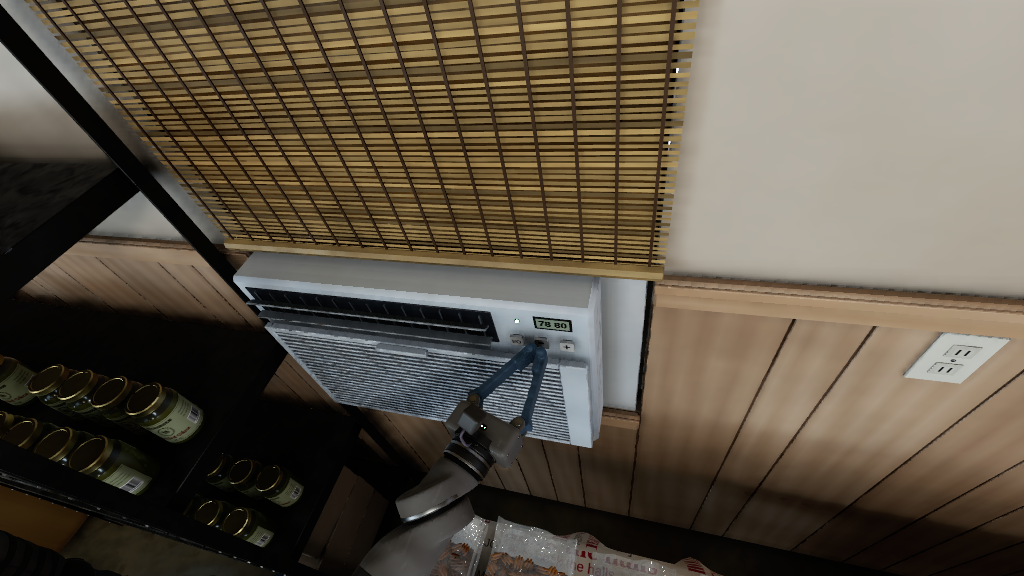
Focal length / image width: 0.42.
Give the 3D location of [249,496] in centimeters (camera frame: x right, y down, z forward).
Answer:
(-71.3, 56.7, 122.6)

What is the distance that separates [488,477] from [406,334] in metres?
1.072

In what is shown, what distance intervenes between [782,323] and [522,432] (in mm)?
418

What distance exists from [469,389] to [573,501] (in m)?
0.962

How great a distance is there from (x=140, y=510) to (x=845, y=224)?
1.128 metres

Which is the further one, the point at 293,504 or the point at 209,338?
the point at 293,504

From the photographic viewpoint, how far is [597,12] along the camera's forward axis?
1.336 ft

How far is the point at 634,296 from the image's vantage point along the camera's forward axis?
714 mm

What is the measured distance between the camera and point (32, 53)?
1.894 feet

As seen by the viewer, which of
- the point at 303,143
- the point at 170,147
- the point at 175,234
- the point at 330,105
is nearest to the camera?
the point at 330,105

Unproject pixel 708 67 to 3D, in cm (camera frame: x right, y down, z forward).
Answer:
(19.2, -21.5, 44.1)

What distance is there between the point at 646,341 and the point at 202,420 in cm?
91.2

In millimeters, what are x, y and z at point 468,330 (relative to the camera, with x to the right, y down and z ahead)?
(-71, 69, 738)

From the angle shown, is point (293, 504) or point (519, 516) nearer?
point (293, 504)

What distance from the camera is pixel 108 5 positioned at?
0.525m

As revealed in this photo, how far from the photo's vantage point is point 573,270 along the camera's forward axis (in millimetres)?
654

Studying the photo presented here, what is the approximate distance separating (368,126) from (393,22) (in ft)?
0.547

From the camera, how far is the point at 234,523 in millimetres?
1093

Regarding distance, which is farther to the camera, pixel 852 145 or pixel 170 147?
pixel 170 147

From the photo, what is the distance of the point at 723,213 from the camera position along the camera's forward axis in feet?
1.842

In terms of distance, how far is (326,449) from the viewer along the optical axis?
132.1cm

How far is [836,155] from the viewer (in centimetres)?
47.4

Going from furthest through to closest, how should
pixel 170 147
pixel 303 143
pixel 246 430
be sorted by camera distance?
pixel 246 430
pixel 170 147
pixel 303 143
